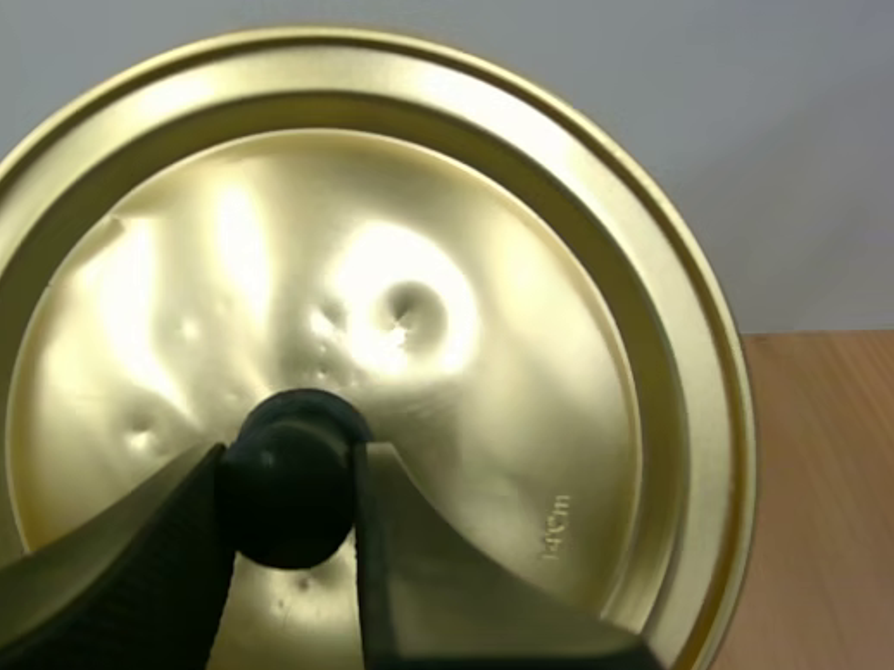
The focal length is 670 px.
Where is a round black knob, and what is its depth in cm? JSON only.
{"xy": [292, 467], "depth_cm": 11.6}
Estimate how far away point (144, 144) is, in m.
0.150
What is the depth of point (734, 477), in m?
0.136
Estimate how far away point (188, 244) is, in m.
0.153
